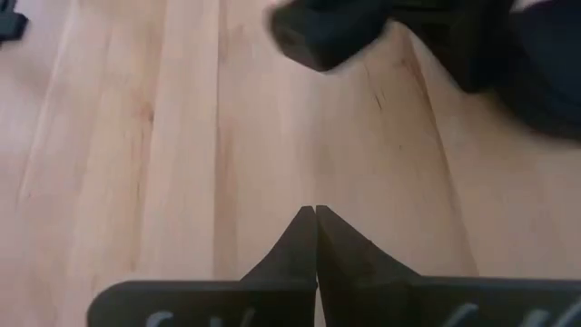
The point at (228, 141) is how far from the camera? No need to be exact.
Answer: Approximately 0.19 m.
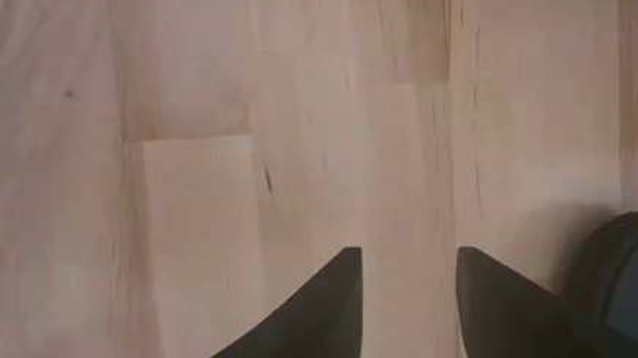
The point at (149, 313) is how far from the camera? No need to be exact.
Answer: Approximately 0.18 m.
